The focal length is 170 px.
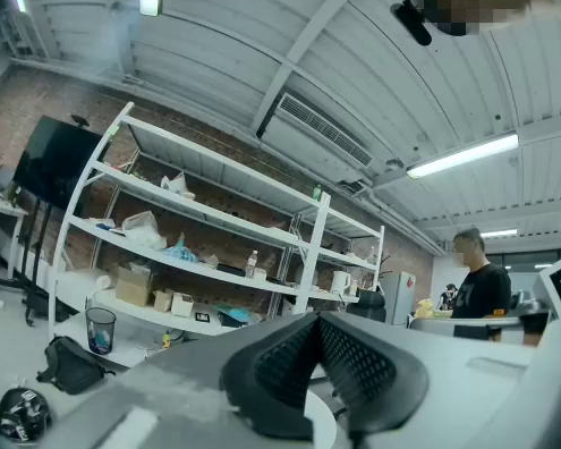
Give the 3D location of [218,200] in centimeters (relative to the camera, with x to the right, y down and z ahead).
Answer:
(-66.9, -25.8, 181.3)

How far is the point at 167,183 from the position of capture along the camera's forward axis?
4.281ft

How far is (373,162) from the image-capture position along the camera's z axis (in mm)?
2011

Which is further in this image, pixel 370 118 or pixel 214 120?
pixel 214 120

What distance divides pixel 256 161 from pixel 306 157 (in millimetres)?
607

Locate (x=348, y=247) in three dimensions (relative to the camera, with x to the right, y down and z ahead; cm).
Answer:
(97.4, 34.1, 231.9)

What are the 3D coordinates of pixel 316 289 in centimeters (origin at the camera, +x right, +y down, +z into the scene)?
(32.2, 60.5, 149.1)

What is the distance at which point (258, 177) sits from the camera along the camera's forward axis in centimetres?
135.9

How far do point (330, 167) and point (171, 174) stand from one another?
1790 mm

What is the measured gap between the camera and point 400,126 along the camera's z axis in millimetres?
1362

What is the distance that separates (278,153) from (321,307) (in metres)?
2.04

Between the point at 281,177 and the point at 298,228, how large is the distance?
2.229 feet

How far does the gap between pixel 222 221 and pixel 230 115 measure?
56.67 inches

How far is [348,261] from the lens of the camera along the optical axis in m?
1.64

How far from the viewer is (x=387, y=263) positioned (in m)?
2.69

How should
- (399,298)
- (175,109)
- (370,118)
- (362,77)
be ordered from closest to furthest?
(362,77) → (370,118) → (175,109) → (399,298)

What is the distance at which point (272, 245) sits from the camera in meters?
1.96

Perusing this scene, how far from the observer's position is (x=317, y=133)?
61.63 inches

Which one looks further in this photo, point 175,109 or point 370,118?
point 175,109

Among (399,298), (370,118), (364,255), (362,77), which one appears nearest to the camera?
(362,77)

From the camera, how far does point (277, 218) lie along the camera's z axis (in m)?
2.02

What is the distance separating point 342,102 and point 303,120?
0.41 metres

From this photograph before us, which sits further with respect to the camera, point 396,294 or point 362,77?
point 396,294
